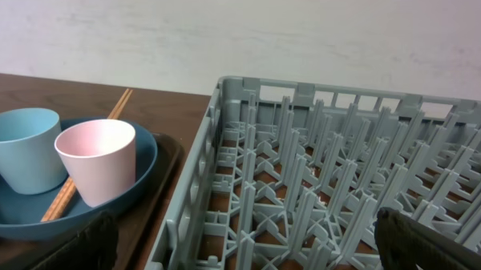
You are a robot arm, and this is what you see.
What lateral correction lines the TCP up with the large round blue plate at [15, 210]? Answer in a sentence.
The arm's lateral step to align the jaws with the large round blue plate at [15, 210] is 0.251 meters left.
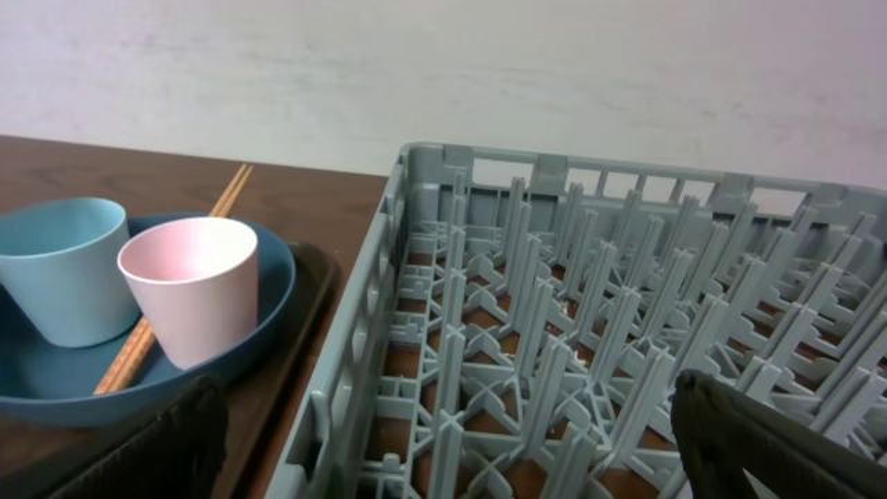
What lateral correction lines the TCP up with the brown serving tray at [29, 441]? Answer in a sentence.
The arm's lateral step to align the jaws with the brown serving tray at [29, 441] is 0.231 meters left.
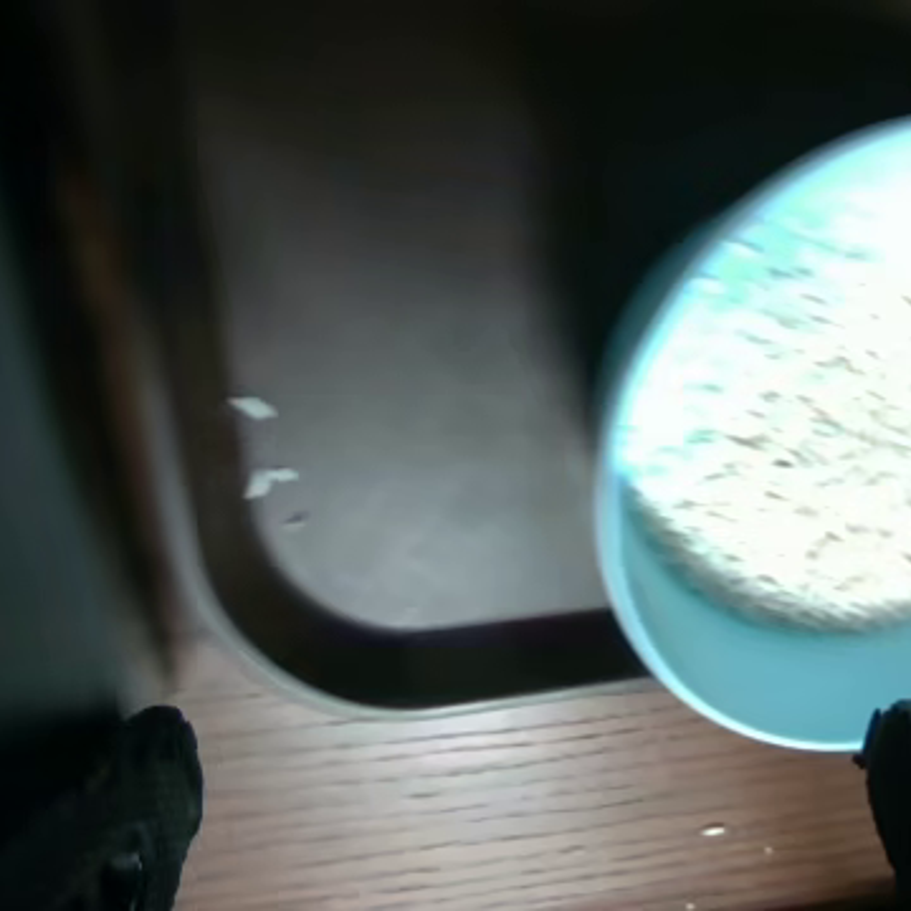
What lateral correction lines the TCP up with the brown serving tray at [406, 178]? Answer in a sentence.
The arm's lateral step to align the jaws with the brown serving tray at [406, 178] is 0.023 meters left.
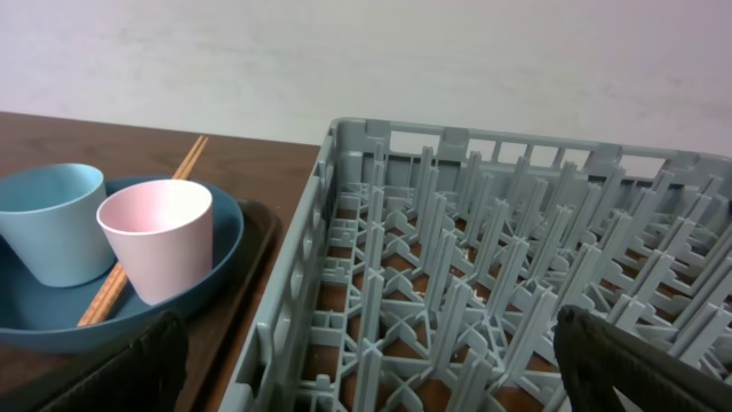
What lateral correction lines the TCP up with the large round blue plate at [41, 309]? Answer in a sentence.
The arm's lateral step to align the jaws with the large round blue plate at [41, 309] is 0.251 meters left.
